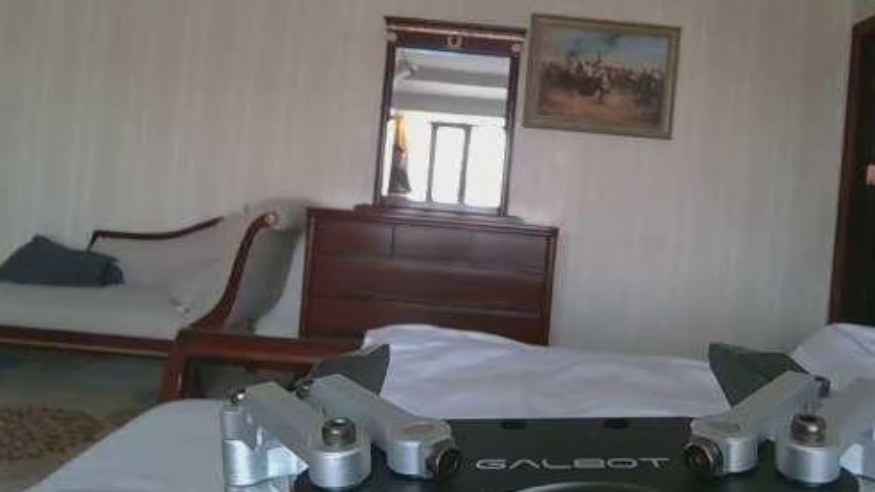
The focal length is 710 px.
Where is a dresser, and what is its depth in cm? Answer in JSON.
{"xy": [380, 266], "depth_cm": 323.8}
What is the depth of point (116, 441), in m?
1.357
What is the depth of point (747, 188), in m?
3.781
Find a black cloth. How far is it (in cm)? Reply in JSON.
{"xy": [40, 262], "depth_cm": 324.7}
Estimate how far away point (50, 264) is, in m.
3.250
